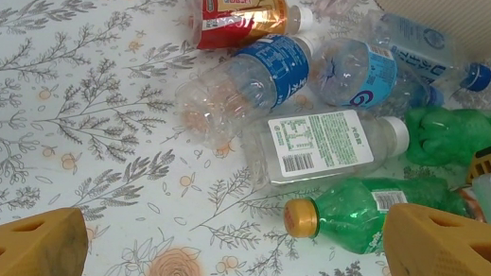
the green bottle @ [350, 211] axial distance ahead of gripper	0.157 m
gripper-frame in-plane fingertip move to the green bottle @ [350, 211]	right: 0.094 m; down: 0.146 m
